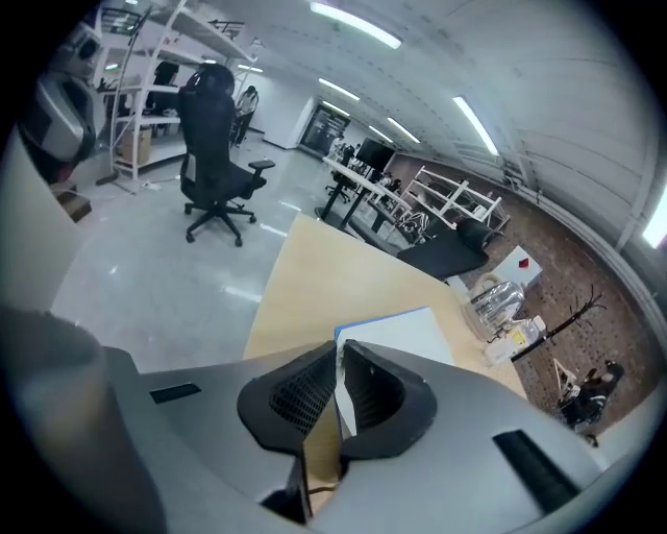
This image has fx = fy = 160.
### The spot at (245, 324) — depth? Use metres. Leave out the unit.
0.8

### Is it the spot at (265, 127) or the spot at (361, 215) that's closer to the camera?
spot at (361, 215)

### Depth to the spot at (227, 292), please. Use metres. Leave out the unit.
0.9

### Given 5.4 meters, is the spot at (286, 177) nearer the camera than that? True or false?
true

